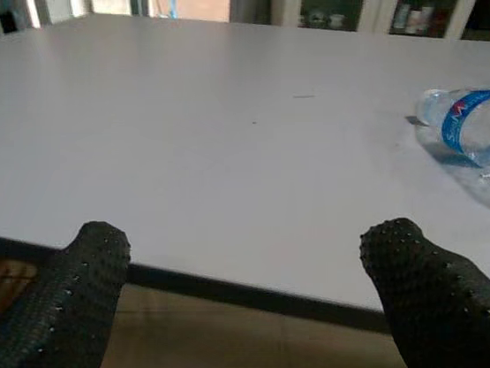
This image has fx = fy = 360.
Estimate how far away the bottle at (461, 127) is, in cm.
32.6
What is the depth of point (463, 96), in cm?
31.0
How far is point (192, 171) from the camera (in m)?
0.300
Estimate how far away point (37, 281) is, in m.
0.069
